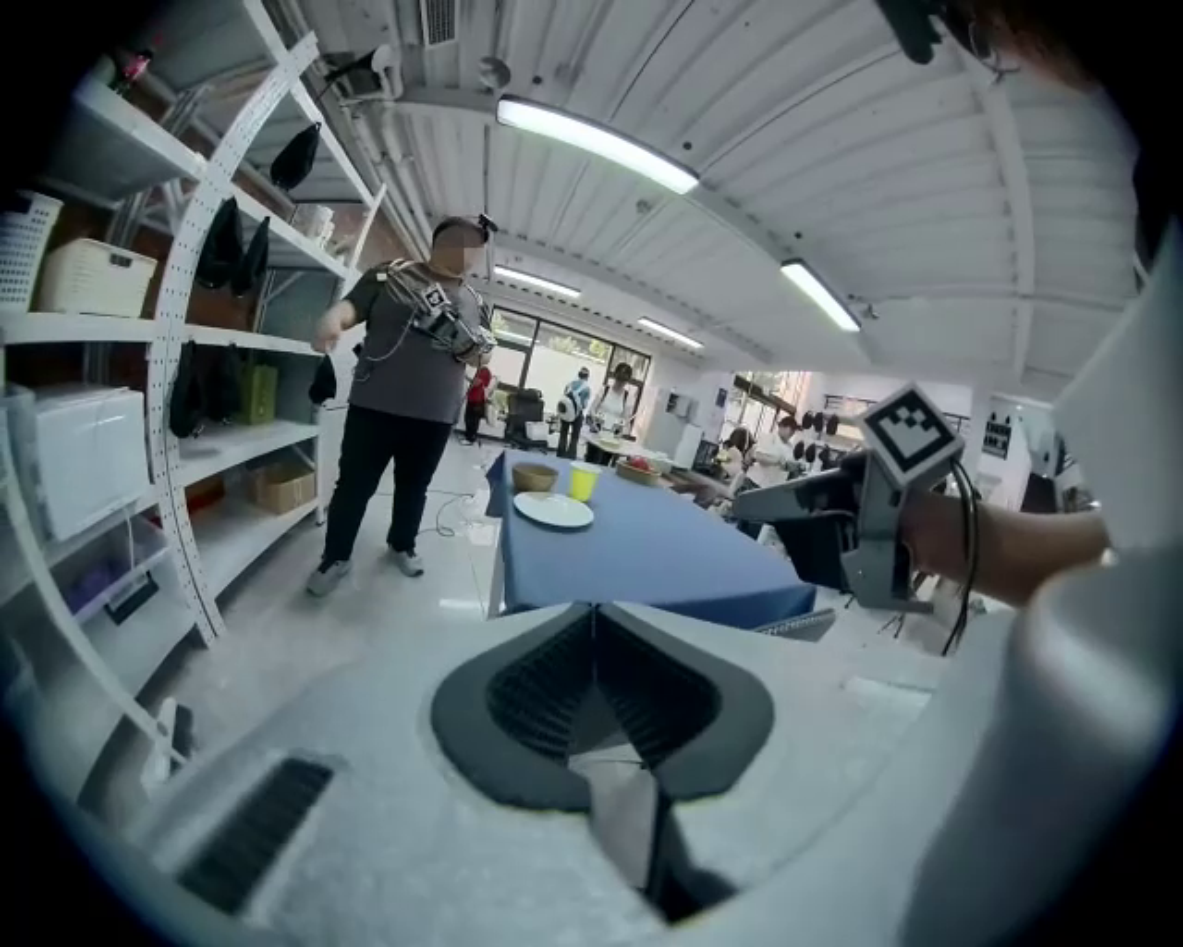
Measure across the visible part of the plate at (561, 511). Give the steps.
Actual size ≈ 15.0 cm
Edge pixels: (514, 499), (591, 518)
Size in pixels = √((591 − 514)² + (518 − 499)²) = 79 px
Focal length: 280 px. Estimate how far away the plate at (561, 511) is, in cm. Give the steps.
Distance from the camera = focal length × actual size ÷ size in pixels = 280 × 15.0 ÷ 79 = 53.2 cm
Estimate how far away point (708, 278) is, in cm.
270.8
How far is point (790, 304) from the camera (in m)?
2.553
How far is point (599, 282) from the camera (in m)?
3.180
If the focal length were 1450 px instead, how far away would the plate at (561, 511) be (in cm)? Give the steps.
Distance from the camera = focal length × actual size ÷ size in pixels = 1450 × 15.0 ÷ 79 = 275.3 cm
